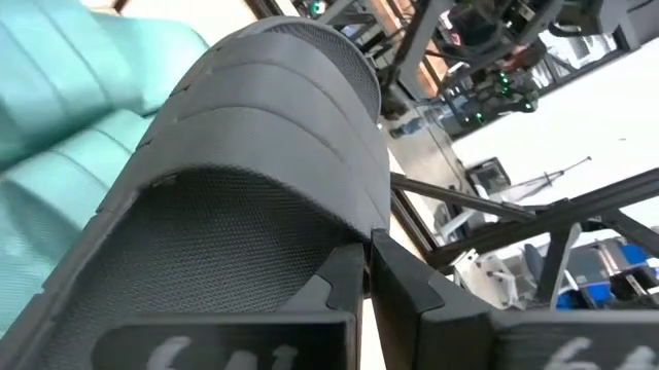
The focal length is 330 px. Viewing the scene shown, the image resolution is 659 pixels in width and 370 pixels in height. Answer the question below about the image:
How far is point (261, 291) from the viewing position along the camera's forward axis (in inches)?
4.99

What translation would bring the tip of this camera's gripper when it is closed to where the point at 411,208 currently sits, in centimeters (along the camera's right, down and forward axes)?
(16.8, 2.4, 64.6)

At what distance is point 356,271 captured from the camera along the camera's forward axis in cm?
7.5

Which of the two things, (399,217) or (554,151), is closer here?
(399,217)

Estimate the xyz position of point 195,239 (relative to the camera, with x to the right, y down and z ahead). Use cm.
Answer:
(-5.1, 1.9, 12.3)

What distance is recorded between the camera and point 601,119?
4632mm

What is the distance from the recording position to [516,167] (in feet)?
17.485

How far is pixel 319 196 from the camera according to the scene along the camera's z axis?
95 mm

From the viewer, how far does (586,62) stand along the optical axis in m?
4.555

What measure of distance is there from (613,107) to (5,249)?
238.00 inches

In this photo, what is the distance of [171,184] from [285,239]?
0.046 metres

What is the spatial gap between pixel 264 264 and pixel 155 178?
51 mm

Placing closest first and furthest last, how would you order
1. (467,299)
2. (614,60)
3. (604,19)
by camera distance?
(467,299) < (604,19) < (614,60)

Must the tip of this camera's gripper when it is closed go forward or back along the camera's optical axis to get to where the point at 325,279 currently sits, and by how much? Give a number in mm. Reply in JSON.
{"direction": "back", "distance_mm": 38}

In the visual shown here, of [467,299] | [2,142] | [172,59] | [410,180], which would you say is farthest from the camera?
[410,180]

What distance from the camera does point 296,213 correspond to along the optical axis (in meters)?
0.119

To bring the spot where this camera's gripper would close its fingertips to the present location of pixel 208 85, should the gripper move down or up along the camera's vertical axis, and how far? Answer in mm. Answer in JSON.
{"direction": "up", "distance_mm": 55}

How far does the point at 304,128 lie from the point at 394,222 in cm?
62.5

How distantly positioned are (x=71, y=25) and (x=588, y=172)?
6.129 m

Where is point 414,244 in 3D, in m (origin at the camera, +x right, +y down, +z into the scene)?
(0.181, 0.122, 0.739)

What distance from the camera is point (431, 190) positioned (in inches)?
26.77

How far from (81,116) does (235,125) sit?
0.532ft

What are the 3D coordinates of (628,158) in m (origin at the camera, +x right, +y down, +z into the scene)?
(4.163, -0.427, 4.635)

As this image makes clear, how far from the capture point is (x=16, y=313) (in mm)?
164

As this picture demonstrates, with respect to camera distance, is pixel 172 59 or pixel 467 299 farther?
pixel 172 59

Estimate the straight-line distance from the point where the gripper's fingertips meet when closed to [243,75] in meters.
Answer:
0.070

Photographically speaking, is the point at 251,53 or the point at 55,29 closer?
the point at 251,53
